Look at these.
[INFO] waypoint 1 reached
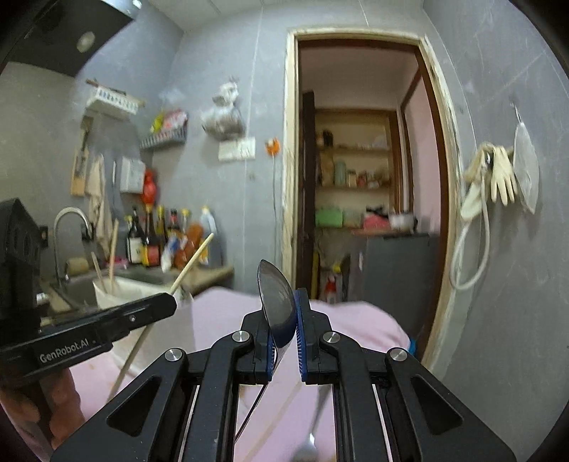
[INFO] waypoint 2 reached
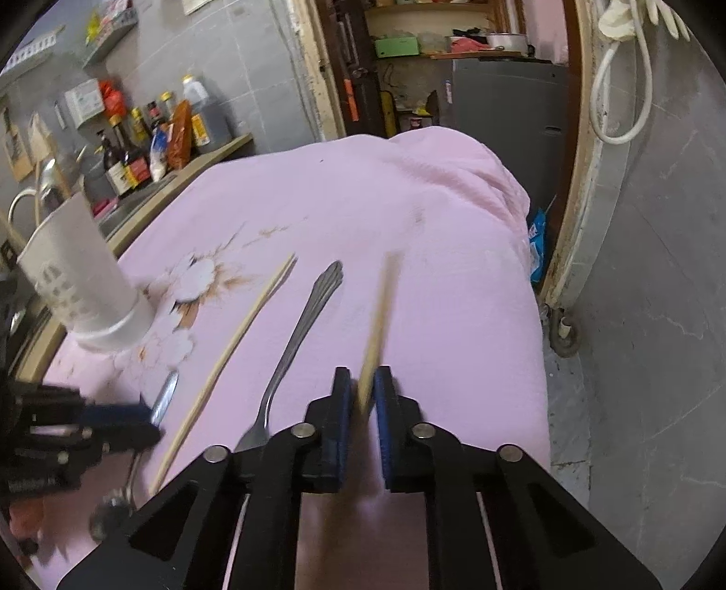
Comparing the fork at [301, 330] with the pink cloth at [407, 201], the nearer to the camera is the fork.
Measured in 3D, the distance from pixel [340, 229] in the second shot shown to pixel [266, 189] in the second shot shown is 0.147 m.
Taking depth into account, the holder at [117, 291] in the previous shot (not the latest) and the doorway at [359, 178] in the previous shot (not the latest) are 2.104 m apart.
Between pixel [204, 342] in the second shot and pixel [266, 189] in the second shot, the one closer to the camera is pixel [204, 342] in the second shot.
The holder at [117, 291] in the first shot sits 0.263 m from the camera.
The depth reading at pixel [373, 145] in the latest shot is 0.318 m.
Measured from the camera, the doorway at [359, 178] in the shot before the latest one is 1.987 m away.
